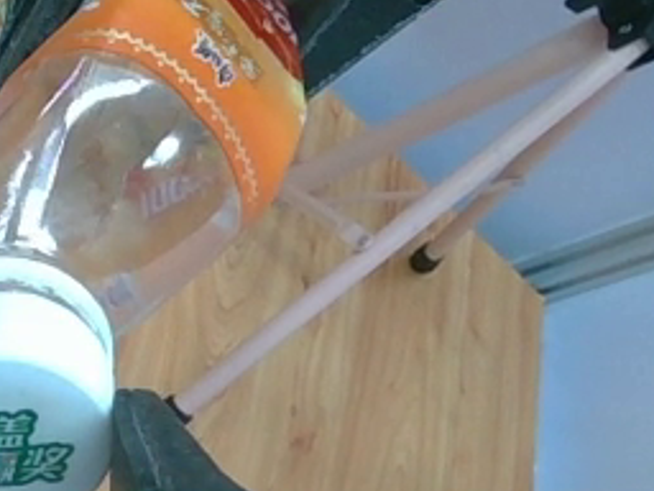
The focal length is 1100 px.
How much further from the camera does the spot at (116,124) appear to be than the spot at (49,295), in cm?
Approx. 2.8 centimeters.
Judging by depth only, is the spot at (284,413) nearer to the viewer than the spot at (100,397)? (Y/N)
N.
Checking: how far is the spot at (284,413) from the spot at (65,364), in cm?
Approx. 56.5 centimeters.
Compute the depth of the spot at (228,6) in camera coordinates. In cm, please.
Approx. 19.5 centimeters.
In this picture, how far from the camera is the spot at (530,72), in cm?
Approx. 59.4 centimeters.
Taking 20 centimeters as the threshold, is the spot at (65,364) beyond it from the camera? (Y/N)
N.
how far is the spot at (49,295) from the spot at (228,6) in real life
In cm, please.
Approx. 7.5 centimeters.
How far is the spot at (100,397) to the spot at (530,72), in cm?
Approx. 48.7 centimeters.
